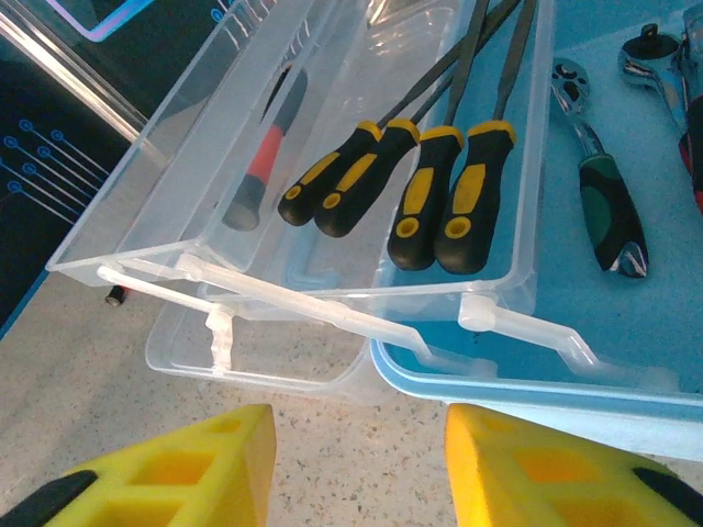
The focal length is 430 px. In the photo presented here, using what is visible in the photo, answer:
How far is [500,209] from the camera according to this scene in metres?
0.146

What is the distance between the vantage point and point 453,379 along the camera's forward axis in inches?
4.94

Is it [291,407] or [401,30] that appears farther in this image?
[401,30]

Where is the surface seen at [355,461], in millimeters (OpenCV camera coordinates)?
(1, 94, 207)

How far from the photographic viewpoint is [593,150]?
210mm

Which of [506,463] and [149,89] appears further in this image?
[149,89]

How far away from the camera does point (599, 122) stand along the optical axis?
9.20 inches

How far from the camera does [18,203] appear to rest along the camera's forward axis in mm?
651

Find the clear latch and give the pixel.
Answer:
(330, 313)

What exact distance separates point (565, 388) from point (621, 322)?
8.9 cm

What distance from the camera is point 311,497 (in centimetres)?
20.9

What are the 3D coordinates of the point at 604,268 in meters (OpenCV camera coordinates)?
(0.106, 0.000, 0.179)

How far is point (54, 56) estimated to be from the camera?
0.674m

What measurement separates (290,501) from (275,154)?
167 millimetres

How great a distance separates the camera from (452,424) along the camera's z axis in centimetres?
8.8

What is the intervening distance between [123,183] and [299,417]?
0.158m

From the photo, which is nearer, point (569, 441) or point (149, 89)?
point (569, 441)

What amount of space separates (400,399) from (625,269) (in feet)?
0.379
